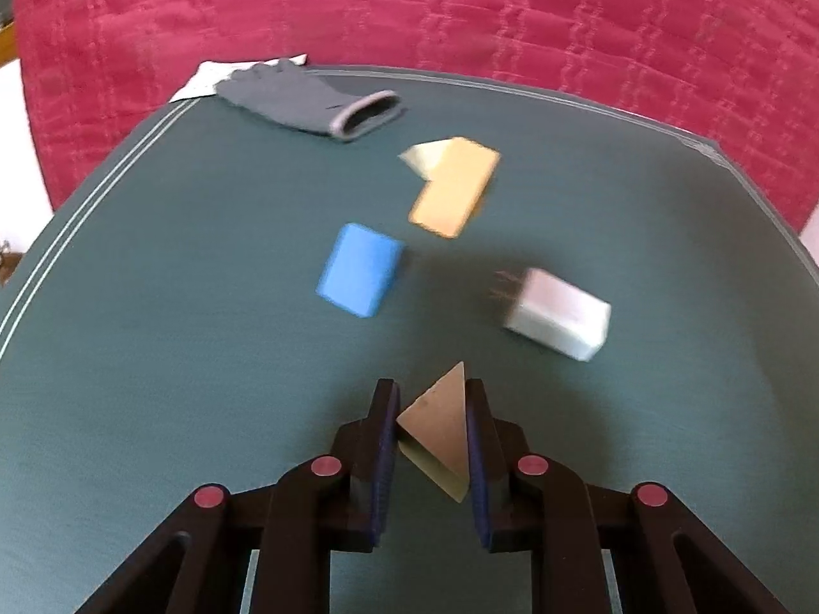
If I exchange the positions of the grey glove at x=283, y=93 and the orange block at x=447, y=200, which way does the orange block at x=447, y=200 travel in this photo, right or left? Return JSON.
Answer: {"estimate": "left"}
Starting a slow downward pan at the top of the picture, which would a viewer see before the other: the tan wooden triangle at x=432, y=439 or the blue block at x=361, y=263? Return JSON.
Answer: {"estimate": "the blue block"}
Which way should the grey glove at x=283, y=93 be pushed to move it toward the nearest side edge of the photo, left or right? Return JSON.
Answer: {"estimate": "left"}
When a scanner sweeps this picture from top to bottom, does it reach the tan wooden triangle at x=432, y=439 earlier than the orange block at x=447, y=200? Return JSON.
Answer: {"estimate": "no"}
